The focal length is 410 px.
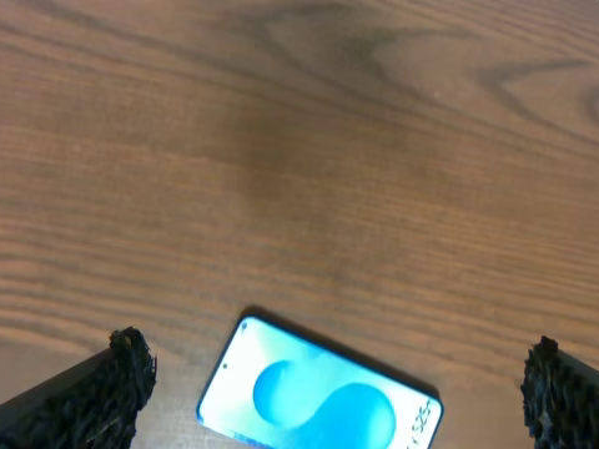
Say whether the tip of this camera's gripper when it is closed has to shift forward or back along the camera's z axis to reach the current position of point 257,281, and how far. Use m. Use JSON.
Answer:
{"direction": "forward", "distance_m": 0.197}

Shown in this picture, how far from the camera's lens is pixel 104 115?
11.81 inches

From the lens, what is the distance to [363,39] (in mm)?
323

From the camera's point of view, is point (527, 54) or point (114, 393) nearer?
point (114, 393)

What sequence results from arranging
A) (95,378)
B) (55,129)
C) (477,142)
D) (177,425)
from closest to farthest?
(95,378)
(177,425)
(55,129)
(477,142)

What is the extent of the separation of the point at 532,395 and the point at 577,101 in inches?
13.40

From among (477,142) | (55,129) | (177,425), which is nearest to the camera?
(177,425)

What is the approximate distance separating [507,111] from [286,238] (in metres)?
0.214

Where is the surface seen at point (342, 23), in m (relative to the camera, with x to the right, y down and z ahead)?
(0.035, -0.163, 0.324)

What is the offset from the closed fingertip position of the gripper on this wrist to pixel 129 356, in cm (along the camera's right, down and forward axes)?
(-4.7, -0.3, 0.2)

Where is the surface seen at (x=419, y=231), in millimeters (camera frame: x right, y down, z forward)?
(93, 5, 305)

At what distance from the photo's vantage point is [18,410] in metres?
0.068

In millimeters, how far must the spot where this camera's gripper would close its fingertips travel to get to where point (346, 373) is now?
200

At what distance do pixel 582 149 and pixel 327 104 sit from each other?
0.224 m

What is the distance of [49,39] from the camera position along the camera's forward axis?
30.5 centimetres

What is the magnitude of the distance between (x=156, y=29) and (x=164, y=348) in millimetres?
232

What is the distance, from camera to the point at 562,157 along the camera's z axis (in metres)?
0.324

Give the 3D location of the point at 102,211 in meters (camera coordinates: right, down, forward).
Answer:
(-0.134, -0.009, 0.291)

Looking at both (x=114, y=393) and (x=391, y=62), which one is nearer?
(x=114, y=393)

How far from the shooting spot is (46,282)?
0.282 meters

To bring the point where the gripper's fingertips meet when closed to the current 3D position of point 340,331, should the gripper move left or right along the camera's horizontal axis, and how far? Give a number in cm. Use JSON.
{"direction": "right", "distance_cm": 2.2}

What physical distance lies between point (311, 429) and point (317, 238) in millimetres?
131

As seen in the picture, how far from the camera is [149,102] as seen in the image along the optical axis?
11.95 inches

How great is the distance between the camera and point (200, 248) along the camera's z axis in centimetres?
29.2

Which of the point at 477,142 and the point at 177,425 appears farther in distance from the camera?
the point at 477,142

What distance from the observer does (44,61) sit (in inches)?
11.89

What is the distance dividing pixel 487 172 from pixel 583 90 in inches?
4.99
